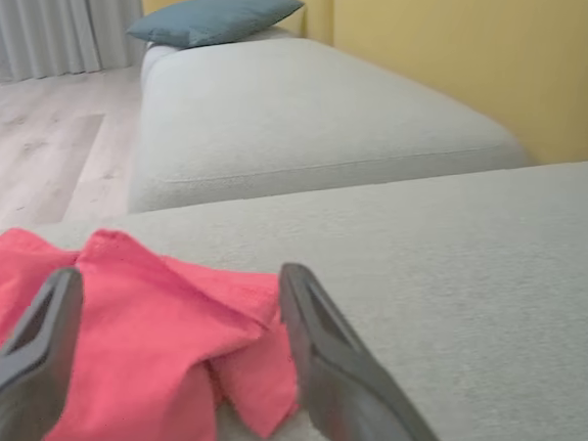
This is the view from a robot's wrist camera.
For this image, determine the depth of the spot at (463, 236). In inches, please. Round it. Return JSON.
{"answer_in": 16}
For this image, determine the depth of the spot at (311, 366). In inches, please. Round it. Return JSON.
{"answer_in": 3}
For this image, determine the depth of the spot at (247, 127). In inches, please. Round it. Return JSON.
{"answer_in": 30}
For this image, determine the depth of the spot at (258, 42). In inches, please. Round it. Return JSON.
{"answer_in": 63}
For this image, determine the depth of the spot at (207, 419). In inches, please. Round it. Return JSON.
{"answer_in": 9}
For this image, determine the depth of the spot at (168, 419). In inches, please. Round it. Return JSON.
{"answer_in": 8}
